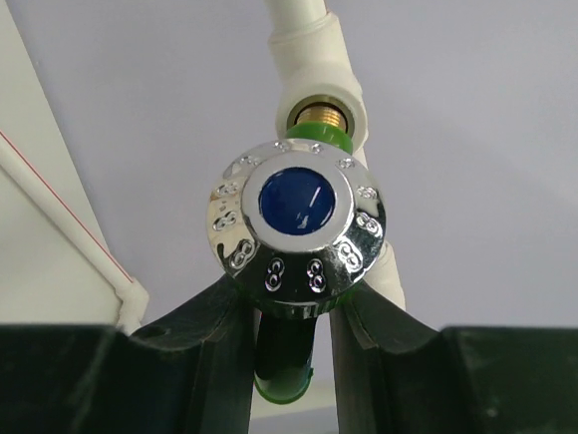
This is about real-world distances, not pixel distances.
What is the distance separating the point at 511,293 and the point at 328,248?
1.764 ft

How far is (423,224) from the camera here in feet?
1.692

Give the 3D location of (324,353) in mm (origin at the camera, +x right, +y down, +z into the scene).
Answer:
(54, 207, 593)

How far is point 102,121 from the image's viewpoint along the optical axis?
0.542 metres

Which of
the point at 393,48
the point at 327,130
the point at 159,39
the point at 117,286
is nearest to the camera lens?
the point at 327,130

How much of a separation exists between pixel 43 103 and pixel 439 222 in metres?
0.556

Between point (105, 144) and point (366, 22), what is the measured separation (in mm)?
385

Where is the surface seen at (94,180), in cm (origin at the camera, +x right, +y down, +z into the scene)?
(-28.1, -5.3, 56.8)

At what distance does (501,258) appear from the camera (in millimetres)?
511

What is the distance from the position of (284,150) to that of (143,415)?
0.065 metres

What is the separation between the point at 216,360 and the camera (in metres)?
0.066

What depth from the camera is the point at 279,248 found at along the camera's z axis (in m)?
0.084

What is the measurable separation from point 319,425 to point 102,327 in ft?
2.212

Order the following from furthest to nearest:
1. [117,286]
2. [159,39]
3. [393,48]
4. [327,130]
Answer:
1. [117,286]
2. [159,39]
3. [393,48]
4. [327,130]

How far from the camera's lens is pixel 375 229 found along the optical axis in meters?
0.089

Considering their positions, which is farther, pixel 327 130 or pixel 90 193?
pixel 90 193

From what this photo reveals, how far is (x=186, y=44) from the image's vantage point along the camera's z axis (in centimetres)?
49.7

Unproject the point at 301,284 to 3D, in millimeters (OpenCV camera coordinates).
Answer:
(3, 14, 84)

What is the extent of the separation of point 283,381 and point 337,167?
0.068 meters

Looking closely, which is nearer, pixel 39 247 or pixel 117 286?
pixel 39 247

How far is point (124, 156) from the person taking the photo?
55.2cm

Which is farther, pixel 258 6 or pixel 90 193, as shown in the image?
pixel 90 193

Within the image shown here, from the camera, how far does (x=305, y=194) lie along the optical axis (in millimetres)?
88
